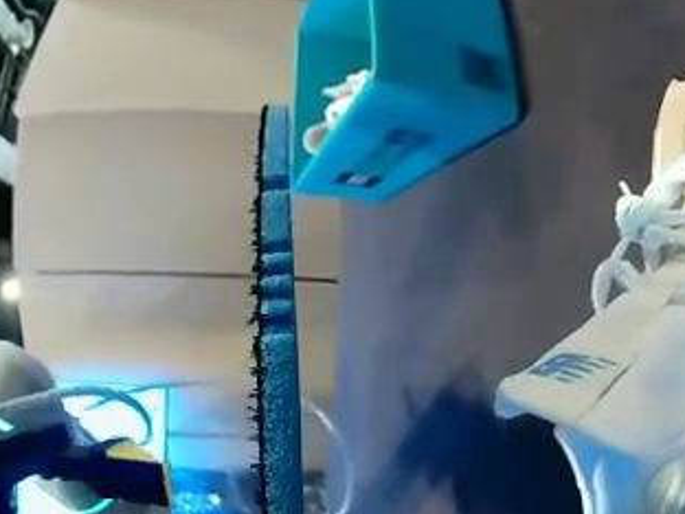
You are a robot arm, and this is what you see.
Query: Tell me the distance from the camera to point (88, 36). Tell me briefly.
Result: Point (88, 36) has a depth from the camera of 1.7m.
Query: Please report the distance between the lens and point (115, 5). Tell me briefly.
Result: In camera coordinates, point (115, 5) has a depth of 1.8m.
Query: distance from camera to the shoe at (677, 427)? Use a full sentence.
Result: Relative to the camera, the shoe at (677, 427) sits at a depth of 0.1m.
Query: Report the depth value at point (203, 238). Tell me briefly.
Result: In this image, the depth of point (203, 238) is roughly 1.8m.
Query: the depth at point (73, 20)? Use a full sentence.
Result: The distance from the camera to point (73, 20) comes out to 1.7m.
Query: How far away does point (198, 405) sit from the point where this was shot? Tell me briefly.
Result: The depth of point (198, 405) is 1.9m.
Query: Which is at less depth: point (495, 451) or point (25, 27)? Use a full sentence.
Result: When point (495, 451) and point (25, 27) are compared by distance to the camera, the closer is point (495, 451).
Query: What's the 3D distance point (25, 27) to the shoe at (677, 427)? Use a full sentence.
Result: The actual distance between point (25, 27) and the shoe at (677, 427) is close to 7.5m.
